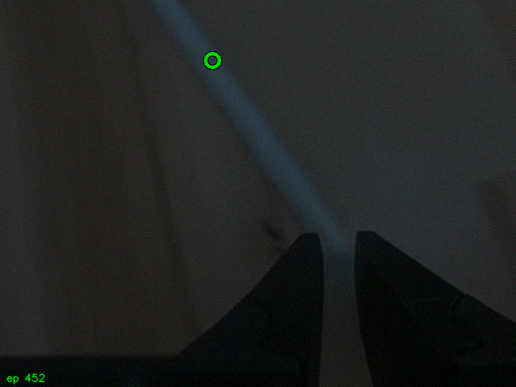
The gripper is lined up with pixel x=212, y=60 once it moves 1.2 inches to the left and 1.4 inches up.
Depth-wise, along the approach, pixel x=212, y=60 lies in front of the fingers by 1.5 inches.
